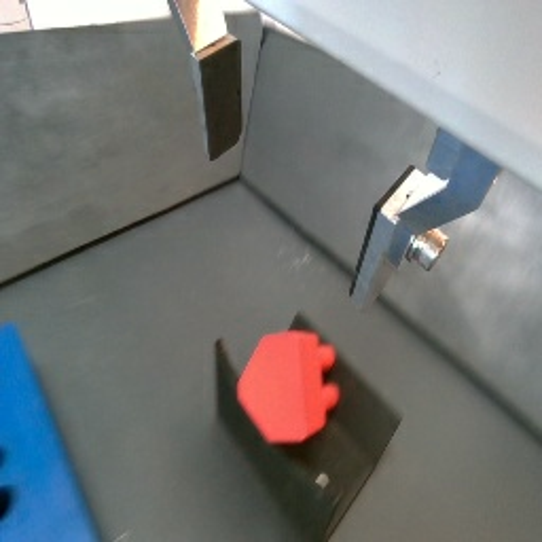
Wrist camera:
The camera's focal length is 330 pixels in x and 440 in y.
<question>Which is closer to where the photo was taken from, point (68,314) or point (155,466)?</question>
<answer>point (155,466)</answer>
<question>How much distance lies between point (145,396) and point (155,466), point to point? Use millimeters.</question>
<answer>54</answer>
<question>What's the distance between point (68,314) and point (106,274)? Use millimeters.</question>
<answer>58</answer>
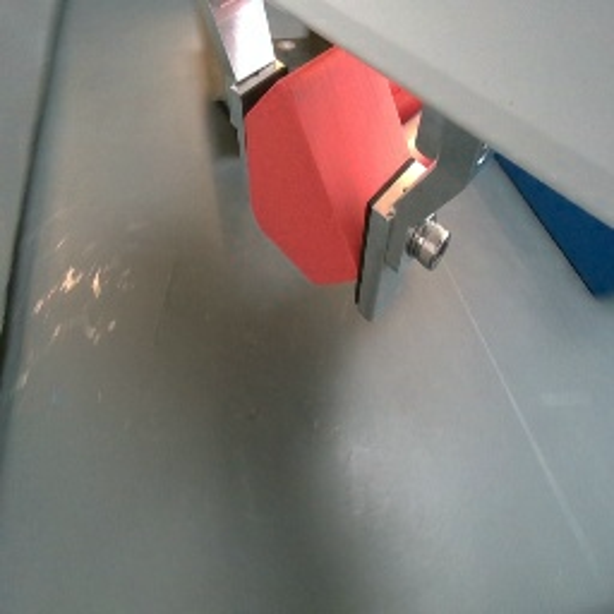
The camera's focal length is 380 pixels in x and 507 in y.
<question>How much distance lies between point (17,140) and point (27,113), point to point? Use millimeters.</question>
<answer>25</answer>
<question>What's the distance between point (161,262) and point (147,555)? Use millimeters.</question>
<answer>120</answer>
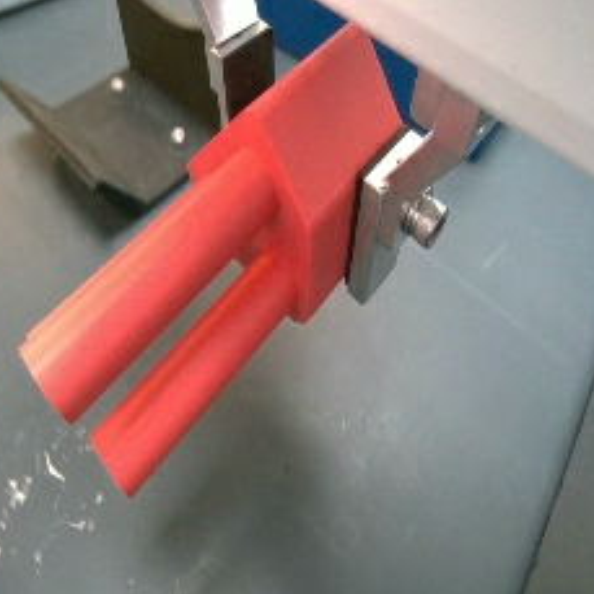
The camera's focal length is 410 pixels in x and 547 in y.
<question>How much distance lies between point (105,320) and point (281,488), point to point? Use millimeters.</question>
<answer>115</answer>
<question>What's the distance between point (164,156) and point (348,504)? Use millimeters.</question>
<answer>209</answer>
